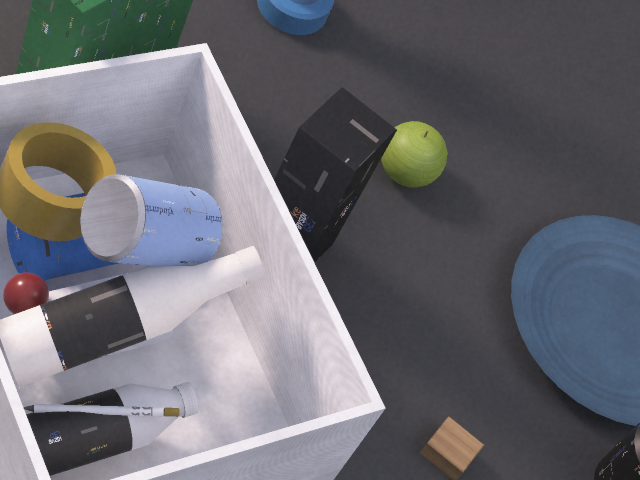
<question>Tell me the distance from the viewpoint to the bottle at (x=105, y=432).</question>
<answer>approx. 1.36 m</answer>
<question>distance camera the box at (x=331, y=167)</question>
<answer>approx. 1.43 m</answer>
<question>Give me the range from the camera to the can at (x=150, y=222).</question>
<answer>approx. 1.31 m</answer>
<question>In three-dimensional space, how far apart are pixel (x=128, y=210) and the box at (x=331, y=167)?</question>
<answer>approx. 0.21 m</answer>
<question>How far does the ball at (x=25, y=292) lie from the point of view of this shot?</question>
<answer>approx. 1.37 m</answer>
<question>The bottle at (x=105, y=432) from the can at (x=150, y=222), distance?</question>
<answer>approx. 0.19 m</answer>
